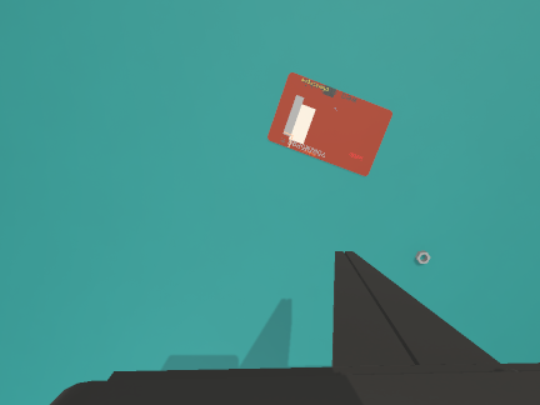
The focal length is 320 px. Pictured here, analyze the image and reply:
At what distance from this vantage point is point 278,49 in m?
0.247

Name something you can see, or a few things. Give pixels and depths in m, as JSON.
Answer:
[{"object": "nut", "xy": [424, 260], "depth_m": 0.257}, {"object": "card", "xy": [329, 124], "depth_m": 0.250}]

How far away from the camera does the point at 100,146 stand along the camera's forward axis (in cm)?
26.8

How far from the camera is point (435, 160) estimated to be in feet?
0.814

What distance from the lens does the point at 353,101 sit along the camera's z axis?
24.7 cm

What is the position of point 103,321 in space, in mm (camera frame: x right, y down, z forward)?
(-144, 105, 291)

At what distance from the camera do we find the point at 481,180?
247mm

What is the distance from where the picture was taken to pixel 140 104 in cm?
26.1

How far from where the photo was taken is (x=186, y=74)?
0.255 m

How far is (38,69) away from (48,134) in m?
0.048

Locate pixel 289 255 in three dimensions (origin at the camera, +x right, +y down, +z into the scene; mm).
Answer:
(18, 45, 269)

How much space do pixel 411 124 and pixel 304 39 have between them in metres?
0.105

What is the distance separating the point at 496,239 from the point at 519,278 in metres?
0.041

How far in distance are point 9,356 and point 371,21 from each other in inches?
16.41

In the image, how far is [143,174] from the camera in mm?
269
